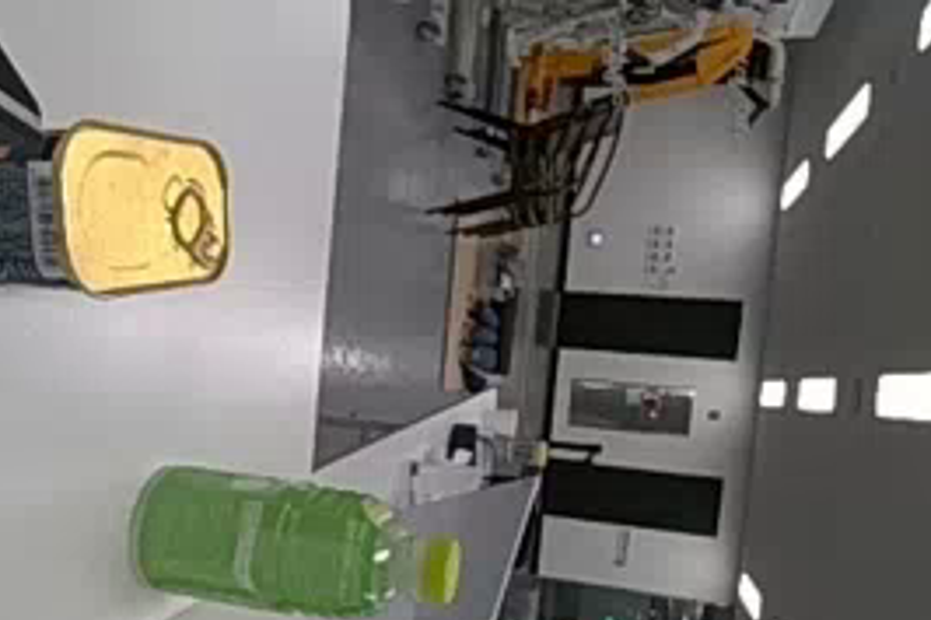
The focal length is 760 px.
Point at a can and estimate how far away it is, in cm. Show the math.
Position in the image: (96, 215)
Edges: (80, 124), (94, 291)
Size in pixels = √((94 - 80)² + (291 - 124)²) = 168 px
Actual size ≈ 5.2 cm
Depth = focal length × actual size / size in pixels = 760 × 5.2 / 168 = 23.5 cm
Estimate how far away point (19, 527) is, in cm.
29.1
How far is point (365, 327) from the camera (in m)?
3.180
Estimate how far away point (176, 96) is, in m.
0.361
